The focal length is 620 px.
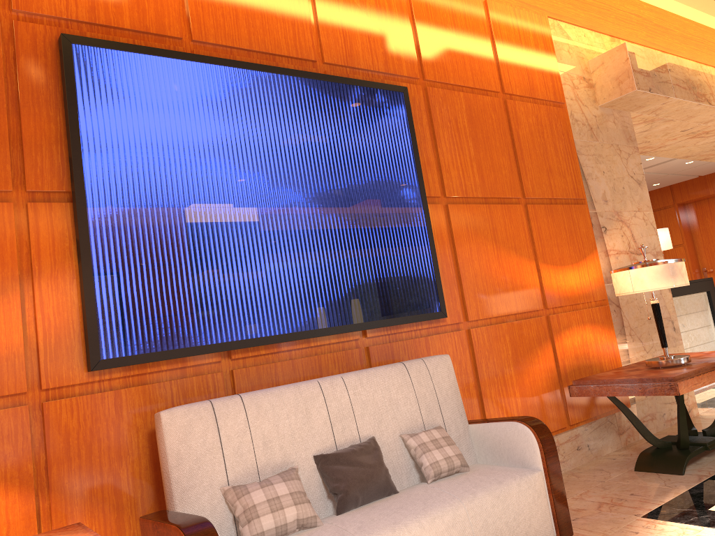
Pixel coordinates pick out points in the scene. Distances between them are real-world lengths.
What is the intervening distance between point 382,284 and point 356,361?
0.45 m

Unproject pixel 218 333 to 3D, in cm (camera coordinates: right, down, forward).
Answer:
(-63, 41, 281)

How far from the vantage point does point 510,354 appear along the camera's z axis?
3998 mm

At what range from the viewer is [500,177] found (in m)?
4.32

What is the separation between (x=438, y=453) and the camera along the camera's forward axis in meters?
2.87

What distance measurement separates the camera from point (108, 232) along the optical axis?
2620mm

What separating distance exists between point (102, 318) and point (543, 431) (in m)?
2.06

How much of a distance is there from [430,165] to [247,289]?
1.57 metres

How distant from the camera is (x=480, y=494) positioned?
8.69 feet

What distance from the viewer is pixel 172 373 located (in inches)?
107

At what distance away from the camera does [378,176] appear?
358cm

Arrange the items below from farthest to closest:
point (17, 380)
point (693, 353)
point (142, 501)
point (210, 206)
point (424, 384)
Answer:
point (693, 353), point (424, 384), point (210, 206), point (142, 501), point (17, 380)

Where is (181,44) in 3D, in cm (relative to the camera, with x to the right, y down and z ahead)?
(-88, -100, 309)

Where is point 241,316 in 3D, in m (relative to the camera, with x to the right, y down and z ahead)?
(-0.54, 0.34, 2.90)

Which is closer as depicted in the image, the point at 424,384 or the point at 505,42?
the point at 424,384

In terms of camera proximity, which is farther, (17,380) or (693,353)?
(693,353)

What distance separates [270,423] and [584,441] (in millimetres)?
2673

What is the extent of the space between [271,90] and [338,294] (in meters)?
1.14

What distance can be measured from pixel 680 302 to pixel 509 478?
7.03 m

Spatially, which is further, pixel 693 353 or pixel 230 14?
pixel 693 353

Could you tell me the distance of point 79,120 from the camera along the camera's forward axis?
8.69 ft

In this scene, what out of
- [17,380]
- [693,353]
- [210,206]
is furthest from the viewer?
[693,353]

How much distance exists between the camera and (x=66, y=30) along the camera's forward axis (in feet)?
9.02
